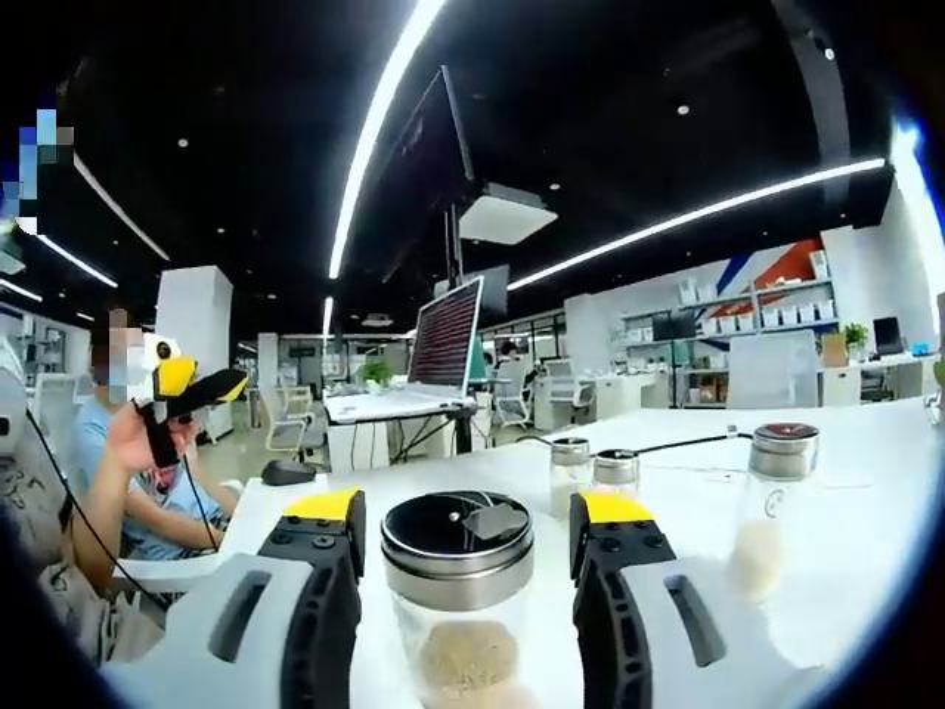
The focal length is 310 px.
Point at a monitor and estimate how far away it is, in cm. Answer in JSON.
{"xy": [448, 321], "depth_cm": 71.4}
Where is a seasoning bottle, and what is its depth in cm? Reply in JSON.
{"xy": [569, 479], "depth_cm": 31.2}
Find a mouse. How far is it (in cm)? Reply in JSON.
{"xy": [281, 471], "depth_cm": 42.2}
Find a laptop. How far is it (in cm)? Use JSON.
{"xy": [437, 372], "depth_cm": 70.1}
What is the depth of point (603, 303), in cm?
529.1
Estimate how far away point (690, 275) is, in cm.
433.2
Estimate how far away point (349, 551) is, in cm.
6.5
